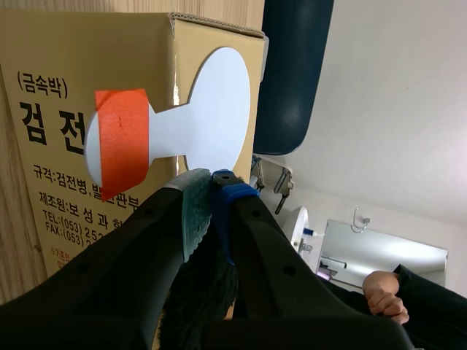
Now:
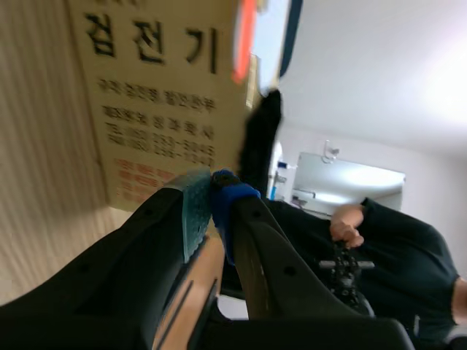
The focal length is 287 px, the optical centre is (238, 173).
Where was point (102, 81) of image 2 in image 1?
[37, 167]
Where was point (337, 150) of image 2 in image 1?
[368, 219]
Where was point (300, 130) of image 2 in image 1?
[329, 196]
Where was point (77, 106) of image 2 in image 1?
[14, 191]
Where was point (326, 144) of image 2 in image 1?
[355, 211]
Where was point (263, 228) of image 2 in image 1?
on the gripper
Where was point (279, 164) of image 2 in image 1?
[305, 231]
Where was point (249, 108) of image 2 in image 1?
hidden
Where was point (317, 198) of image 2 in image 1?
[348, 269]
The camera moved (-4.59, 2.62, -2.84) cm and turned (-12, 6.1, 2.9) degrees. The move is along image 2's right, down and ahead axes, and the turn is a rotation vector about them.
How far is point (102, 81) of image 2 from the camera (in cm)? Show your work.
Match in image 1: (37, 167)
Lens distortion: small
With the camera's turn undone = (37, 167) rotated by (12, -6.1, -2.9) degrees = (-20, 115)
Disparity in x = -20 - 102 = -122 px
Pixels from centre = -20 - 238 = -258 px
Depth = (focal length * move right - pixels from centre * move ahead) / disparity = (287 * (-4.59) - (-258) * (-2.84)) / (-122) = (-1317.33 - 732.72) / (-122) = -2050.05 / (-122) = 16.8 cm
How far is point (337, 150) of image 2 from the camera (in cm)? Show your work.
Match in image 1: (368, 219)
Lens distortion: small
With the camera's turn undone = (368, 219) rotated by (12, -6.1, -2.9) degrees = (332, 152)
Disparity in x = 332 - 337 = -5 px, too small to triangulate
Estimated depth: about 257.5 cm
